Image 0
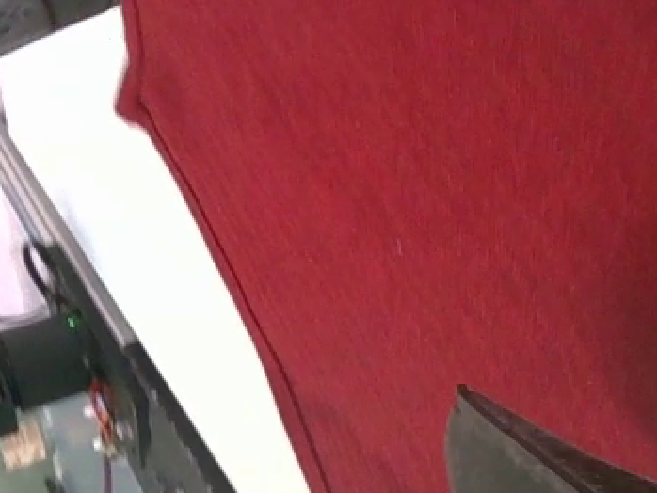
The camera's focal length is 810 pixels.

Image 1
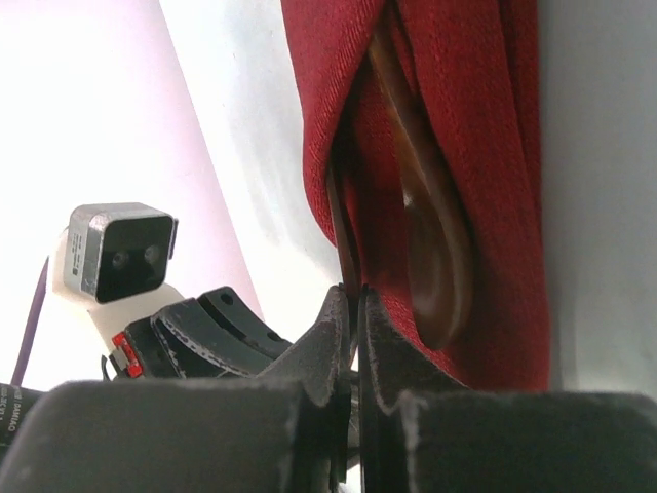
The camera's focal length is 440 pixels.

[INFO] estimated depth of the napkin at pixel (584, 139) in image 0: 6.0 inches.
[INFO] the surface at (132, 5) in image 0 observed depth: 12.3 inches.
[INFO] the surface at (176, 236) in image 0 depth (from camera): 14.6 inches.
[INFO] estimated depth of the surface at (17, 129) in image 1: 23.8 inches.
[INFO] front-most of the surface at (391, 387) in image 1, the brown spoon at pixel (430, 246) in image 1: The surface at (391, 387) in image 1.
